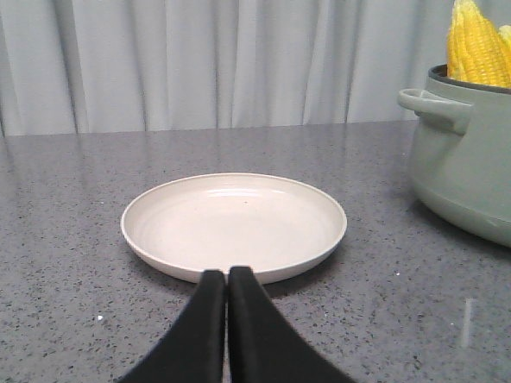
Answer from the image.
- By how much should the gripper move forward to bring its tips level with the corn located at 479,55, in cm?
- 30.1 cm.
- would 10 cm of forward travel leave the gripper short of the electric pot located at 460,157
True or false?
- True.
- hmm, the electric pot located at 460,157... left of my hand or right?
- Right.
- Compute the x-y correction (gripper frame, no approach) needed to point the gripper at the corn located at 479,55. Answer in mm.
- Right: 234 mm and up: 42 mm.
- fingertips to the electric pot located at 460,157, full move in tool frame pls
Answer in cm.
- Right: 20.0 cm, down: 3.5 cm and forward: 24.0 cm.
